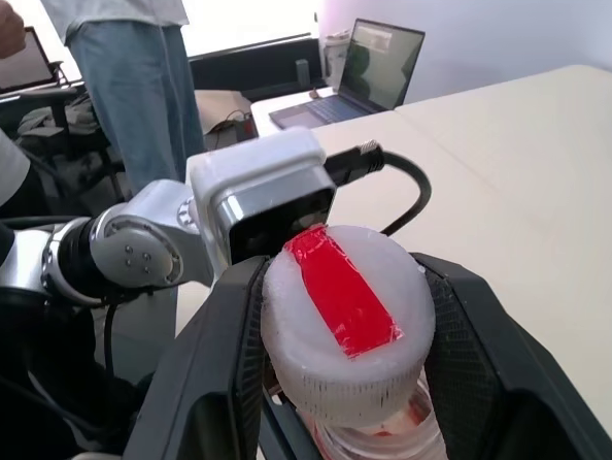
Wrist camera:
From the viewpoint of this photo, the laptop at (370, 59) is 1.089 m away.
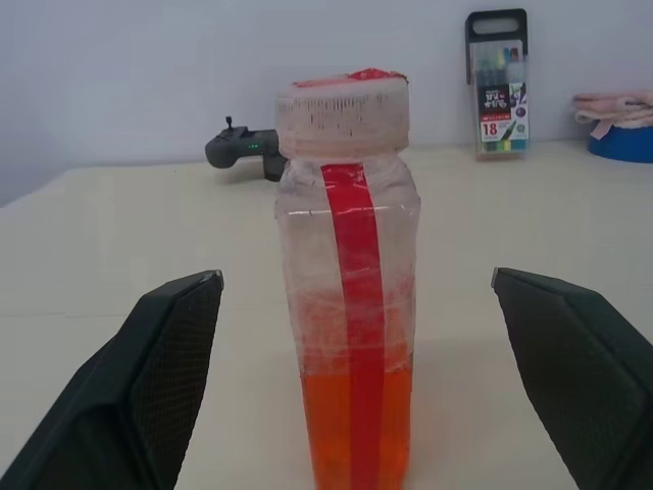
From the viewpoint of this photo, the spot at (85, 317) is 0.285 m away.
